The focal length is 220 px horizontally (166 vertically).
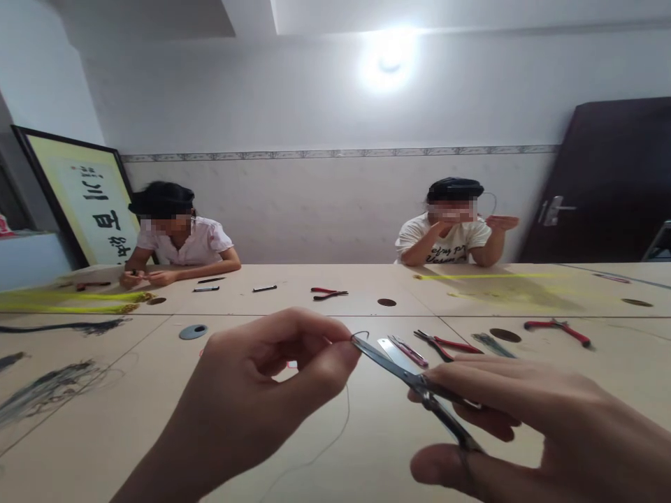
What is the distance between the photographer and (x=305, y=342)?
118 millimetres

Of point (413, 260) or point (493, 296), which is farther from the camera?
point (413, 260)

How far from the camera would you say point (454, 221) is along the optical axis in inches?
36.24

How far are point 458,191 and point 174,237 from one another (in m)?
1.299

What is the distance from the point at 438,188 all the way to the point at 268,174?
146.2 cm

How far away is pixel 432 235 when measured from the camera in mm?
1006

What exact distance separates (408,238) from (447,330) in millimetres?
711

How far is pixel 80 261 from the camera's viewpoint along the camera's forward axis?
4.873 feet

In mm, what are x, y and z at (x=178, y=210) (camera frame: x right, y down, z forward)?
(-660, -230, 838)

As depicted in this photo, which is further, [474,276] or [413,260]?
[413,260]

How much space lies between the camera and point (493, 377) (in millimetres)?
117

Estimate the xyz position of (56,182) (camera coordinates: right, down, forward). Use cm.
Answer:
(-192.2, -63.7, 124.5)

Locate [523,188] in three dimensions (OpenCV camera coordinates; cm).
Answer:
(155.9, -70.7, 214.6)

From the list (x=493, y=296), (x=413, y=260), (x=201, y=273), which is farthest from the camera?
(x=413, y=260)

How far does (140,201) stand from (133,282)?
418 mm

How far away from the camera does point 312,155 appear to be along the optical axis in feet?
6.139

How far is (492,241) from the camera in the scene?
1003 mm

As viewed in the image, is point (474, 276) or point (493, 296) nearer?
point (493, 296)

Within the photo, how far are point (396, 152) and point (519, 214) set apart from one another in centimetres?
137.3

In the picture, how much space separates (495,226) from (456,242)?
0.305 meters

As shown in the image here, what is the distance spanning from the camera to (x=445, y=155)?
1980 mm

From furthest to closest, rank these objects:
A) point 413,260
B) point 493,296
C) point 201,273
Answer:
point 413,260, point 201,273, point 493,296

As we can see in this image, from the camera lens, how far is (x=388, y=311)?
0.650 m
